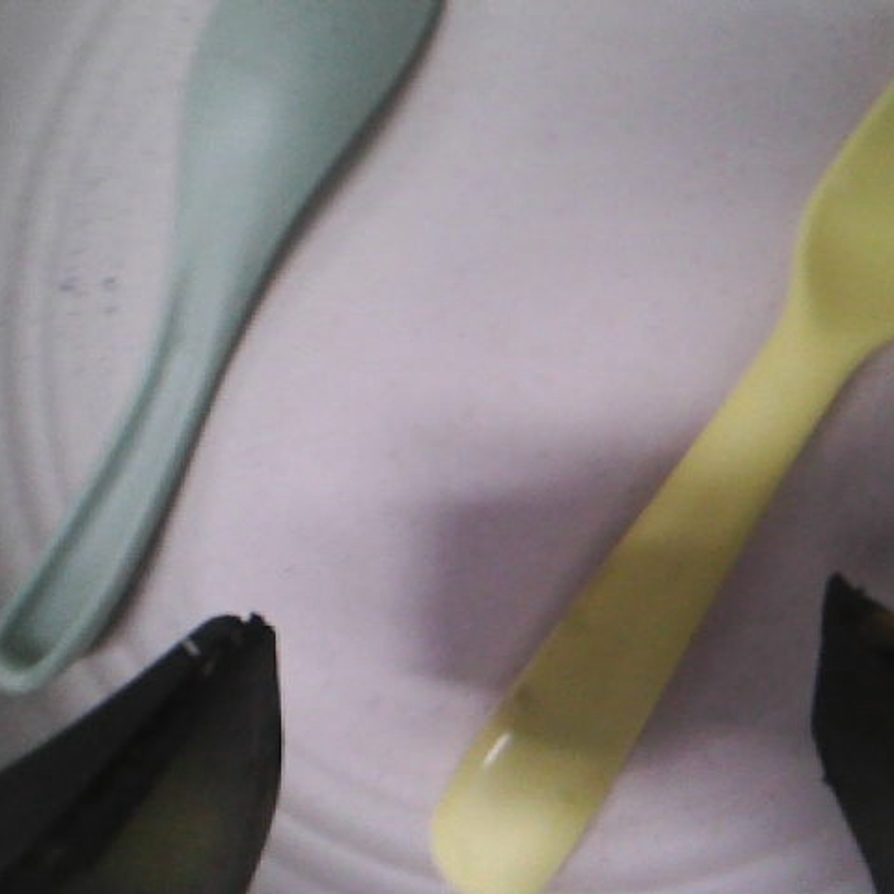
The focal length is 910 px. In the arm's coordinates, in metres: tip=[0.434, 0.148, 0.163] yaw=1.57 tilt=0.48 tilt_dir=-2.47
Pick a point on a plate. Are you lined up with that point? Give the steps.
Plate: at (505, 325)
Spot straight below the gripper: (602, 628)
Gap right in the picture ≈ -0.018 m
Gap up in the picture ≈ 0.049 m
Picture right, in the arm's axes = (cos(yaw), sin(yaw)) = (cos(1.57), sin(1.57)) = (0.001, 1.000)
Picture up, in the arm's axes = (-sin(yaw), cos(yaw)) = (-1.000, 0.001)
Move = gap right × picture right + gap up × picture up = -0.018 × (0.001, 1.000) + 0.049 × (-1.000, 0.001) = (-0.049, -0.018) m
New position = tip + move = (0.434, 0.148) + (-0.049, -0.018) = (0.385, 0.130) m
Distance to move = √((-0.049)² + (-0.018)²) = 0.052 m
Lined up (within 0.02 m)? 0.052 ≥ 0.02, so no
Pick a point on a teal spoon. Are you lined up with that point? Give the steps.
Teal spoon: at (291, 79)
Spot straight below the gripper: (602, 628)
Gap right in the picture ≈ -0.048 m
Gap up in the picture ≈ 0.090 m
Picture right, in the arm's axes = (cos(yaw), sin(yaw)) = (cos(1.57), sin(1.57)) = (0.001, 1.000)
Picture up, in the arm's axes = (-sin(yaw), cos(yaw)) = (-1.000, 0.001)
Move = gap right × picture right + gap up × picture up = -0.048 × (0.001, 1.000) + 0.090 × (-1.000, 0.001) = (-0.090, -0.048) m
New position = tip + move = (0.434, 0.148) + (-0.090, -0.048) = (0.344, 0.100) m
Distance to move = √((-0.090)² + (-0.048)²) = 0.102 m
Lined up (within 0.02 m)? 0.102 ≥ 0.02, so no
